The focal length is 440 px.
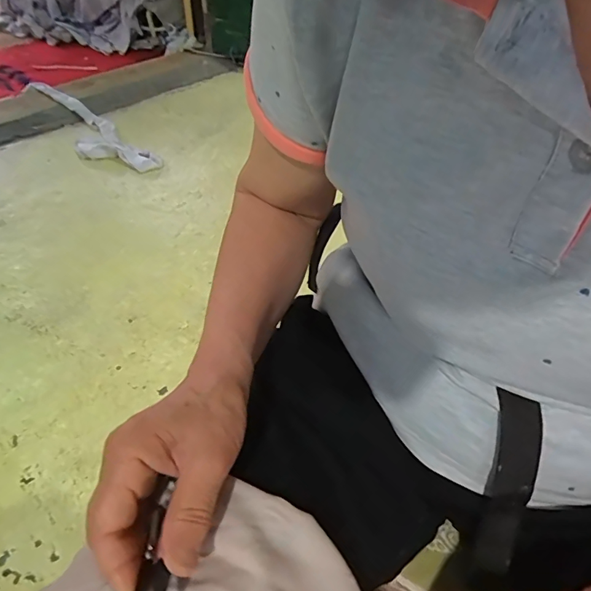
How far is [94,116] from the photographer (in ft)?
5.304

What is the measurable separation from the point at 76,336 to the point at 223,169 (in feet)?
2.607

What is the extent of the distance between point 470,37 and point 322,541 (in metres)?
0.277

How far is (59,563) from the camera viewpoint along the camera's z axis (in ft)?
2.183

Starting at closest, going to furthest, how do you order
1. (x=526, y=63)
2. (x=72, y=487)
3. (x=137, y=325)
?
(x=526, y=63)
(x=72, y=487)
(x=137, y=325)

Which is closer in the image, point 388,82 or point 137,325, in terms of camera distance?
point 388,82

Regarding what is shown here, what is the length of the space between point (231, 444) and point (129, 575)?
81 millimetres

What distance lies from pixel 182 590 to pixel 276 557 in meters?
0.053

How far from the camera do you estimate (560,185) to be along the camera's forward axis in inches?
7.10

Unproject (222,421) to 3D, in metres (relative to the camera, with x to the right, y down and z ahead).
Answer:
(-0.043, 0.073, 0.260)

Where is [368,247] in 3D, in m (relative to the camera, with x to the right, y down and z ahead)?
(0.045, -0.030, 0.275)

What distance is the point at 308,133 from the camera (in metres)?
0.293

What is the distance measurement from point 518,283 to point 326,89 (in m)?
0.145

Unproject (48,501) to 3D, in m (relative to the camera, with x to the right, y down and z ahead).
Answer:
(-0.401, 0.334, 0.720)

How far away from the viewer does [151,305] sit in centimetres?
101.6

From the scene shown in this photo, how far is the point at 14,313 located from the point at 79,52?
5.720 ft

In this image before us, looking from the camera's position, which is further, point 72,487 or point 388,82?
point 72,487

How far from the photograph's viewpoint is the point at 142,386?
880 millimetres

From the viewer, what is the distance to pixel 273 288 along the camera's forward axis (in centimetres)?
36.1

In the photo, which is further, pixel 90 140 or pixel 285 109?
pixel 90 140

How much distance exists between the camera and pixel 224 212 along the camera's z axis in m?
1.312

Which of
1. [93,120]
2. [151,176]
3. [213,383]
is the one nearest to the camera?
[213,383]

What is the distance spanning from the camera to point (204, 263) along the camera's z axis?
1130 millimetres
